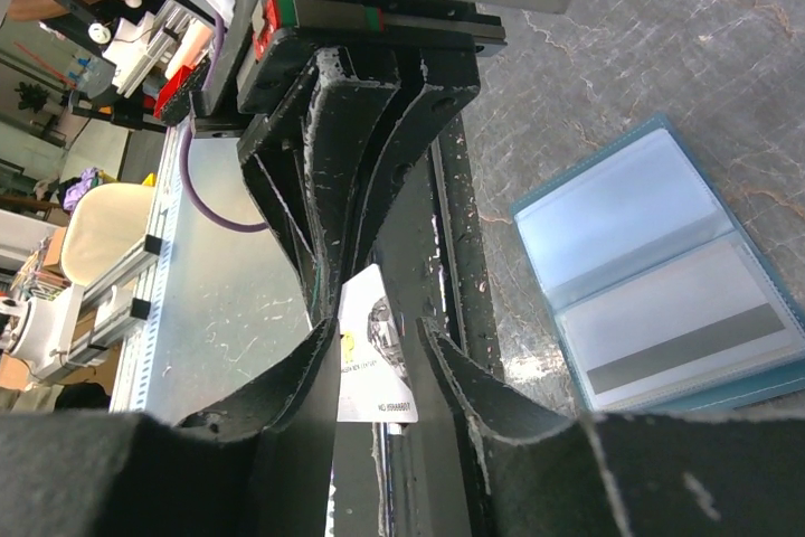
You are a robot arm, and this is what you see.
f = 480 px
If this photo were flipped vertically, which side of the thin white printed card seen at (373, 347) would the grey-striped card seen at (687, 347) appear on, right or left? right
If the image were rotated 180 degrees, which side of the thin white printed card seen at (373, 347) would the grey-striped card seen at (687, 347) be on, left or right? left
